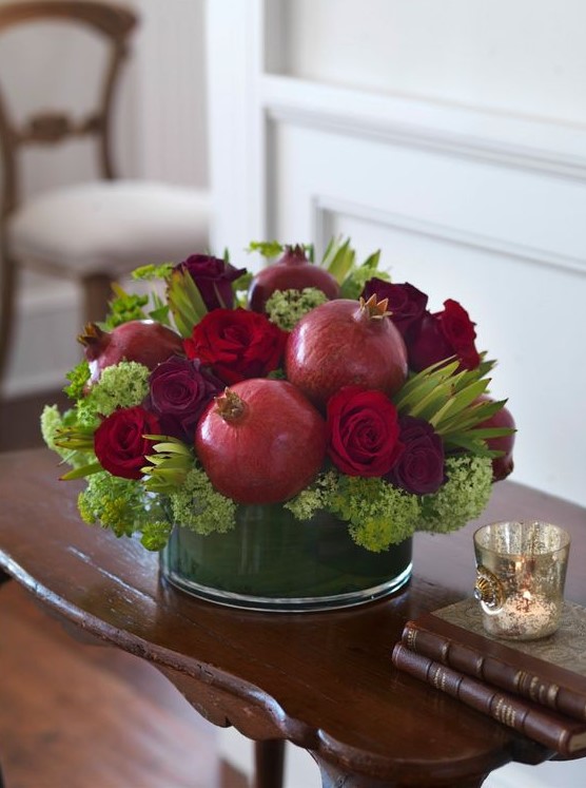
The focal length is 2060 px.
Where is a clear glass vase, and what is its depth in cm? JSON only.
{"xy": [284, 562], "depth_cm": 157.1}
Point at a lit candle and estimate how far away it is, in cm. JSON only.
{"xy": [521, 577], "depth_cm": 149.0}
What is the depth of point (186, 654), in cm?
151.9
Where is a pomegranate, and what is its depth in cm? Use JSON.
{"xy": [260, 441], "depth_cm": 151.7}
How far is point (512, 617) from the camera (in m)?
1.49
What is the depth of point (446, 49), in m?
2.04
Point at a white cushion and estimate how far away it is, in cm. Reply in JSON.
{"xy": [111, 227], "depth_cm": 348.0}
